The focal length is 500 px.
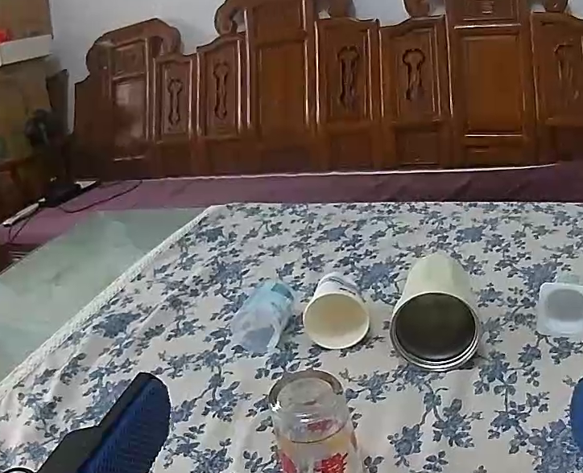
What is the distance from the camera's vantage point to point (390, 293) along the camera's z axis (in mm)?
644

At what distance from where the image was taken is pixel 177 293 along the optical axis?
728 mm

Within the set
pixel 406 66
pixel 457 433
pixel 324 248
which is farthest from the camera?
pixel 406 66

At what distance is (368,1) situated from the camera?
1.53m

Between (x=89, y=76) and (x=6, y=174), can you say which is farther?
(x=89, y=76)

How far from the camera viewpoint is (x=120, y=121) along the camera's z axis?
2.03 meters

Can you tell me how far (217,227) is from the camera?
0.96 meters

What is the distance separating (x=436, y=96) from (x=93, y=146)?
1.49m

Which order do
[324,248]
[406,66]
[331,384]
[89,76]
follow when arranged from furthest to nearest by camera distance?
[89,76] → [406,66] → [324,248] → [331,384]

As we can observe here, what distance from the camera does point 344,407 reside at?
0.34 m

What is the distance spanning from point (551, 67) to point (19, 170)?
6.680ft

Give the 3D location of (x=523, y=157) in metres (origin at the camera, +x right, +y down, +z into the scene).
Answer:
(0.706, -0.248, 1.390)

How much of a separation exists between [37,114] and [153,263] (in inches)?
57.94

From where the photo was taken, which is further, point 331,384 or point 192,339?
point 192,339

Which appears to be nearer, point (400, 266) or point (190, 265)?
point (400, 266)

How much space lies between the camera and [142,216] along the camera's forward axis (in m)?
1.13

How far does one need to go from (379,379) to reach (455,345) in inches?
3.41

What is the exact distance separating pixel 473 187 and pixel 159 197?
40.71 inches

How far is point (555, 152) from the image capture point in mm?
1345

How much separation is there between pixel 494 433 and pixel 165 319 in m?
0.46

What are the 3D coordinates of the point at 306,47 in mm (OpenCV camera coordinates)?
(37, -652, 1624)

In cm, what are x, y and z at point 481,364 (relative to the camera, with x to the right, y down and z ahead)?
(19.4, 13.4, 47.6)

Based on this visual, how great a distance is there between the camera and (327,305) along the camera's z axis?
541mm
